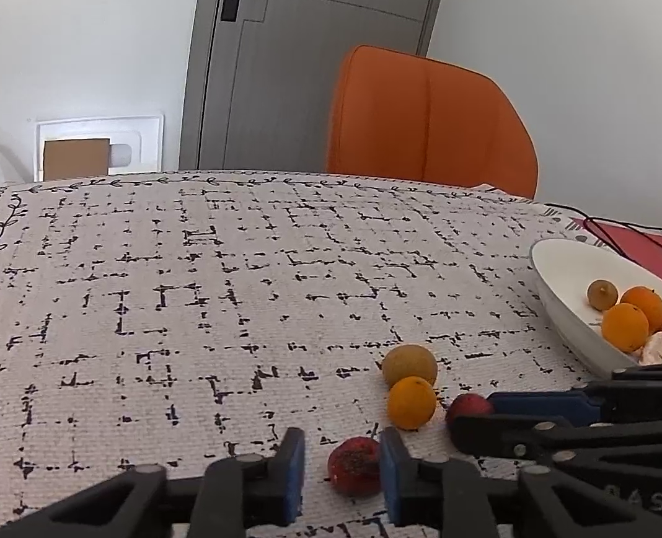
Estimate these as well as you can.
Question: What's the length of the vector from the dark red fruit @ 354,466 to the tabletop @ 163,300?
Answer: 149mm

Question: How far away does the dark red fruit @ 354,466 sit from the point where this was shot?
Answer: 160mm

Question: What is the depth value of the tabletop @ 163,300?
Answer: 251mm

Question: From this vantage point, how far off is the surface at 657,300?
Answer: 312mm

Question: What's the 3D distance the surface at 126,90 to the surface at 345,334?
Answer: 1489mm

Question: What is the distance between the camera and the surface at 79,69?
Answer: 1284mm

